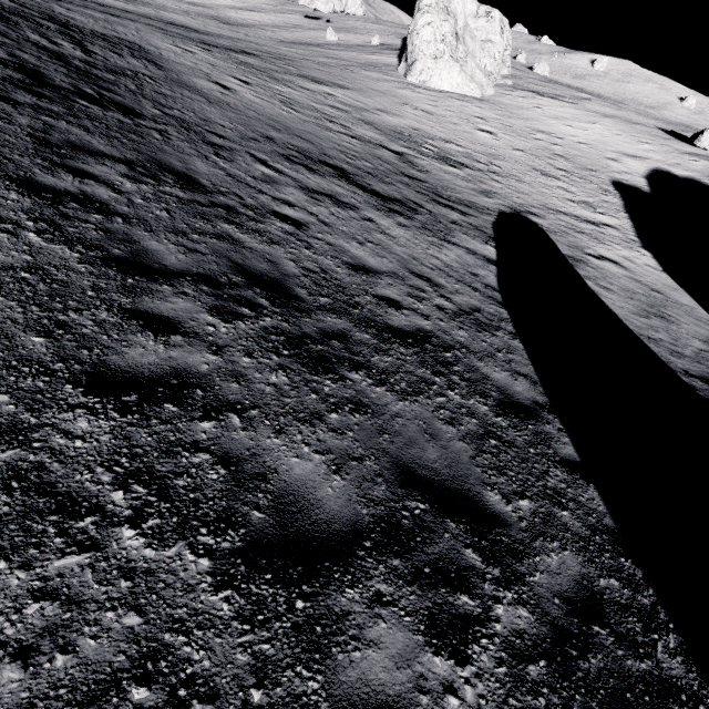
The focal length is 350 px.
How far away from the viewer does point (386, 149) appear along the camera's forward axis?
56.1 feet

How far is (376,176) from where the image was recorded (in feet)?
44.4

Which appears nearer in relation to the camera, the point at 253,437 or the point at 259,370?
the point at 253,437

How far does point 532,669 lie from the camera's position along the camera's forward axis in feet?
8.95

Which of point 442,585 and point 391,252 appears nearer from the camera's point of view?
point 442,585

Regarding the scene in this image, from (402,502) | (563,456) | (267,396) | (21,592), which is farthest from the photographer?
(563,456)

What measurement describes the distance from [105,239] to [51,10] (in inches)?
872

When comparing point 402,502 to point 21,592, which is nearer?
point 21,592

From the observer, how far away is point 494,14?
121 ft

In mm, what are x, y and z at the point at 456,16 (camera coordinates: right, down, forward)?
(9422, -31117, 32594)

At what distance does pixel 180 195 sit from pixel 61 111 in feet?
12.6

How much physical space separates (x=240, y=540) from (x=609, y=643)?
3.32 metres

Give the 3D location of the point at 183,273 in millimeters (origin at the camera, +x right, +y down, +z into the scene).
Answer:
(-2425, -1154, 5023)

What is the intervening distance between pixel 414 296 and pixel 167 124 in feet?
27.8

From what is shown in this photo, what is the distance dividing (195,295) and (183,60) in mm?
19234

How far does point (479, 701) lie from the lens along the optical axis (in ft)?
8.03

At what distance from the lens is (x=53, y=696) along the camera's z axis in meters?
1.80

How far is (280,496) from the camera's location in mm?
3039

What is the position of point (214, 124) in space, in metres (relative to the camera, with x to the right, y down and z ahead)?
(-4.44, -7.28, 11.23)

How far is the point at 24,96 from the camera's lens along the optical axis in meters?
7.56

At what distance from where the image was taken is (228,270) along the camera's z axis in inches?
218

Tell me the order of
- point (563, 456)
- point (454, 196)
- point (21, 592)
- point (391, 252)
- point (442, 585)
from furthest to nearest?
1. point (454, 196)
2. point (391, 252)
3. point (563, 456)
4. point (442, 585)
5. point (21, 592)

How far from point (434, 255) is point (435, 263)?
0.52 metres
